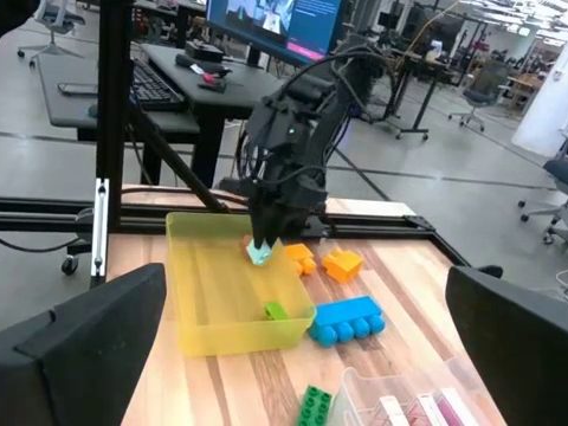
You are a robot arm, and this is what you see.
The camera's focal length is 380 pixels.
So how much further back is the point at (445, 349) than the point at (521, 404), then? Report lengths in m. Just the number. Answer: 0.551
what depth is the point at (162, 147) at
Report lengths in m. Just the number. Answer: 0.607
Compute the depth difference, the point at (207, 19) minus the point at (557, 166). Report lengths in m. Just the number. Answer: -2.109
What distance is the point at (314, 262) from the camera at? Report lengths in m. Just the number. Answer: 0.708
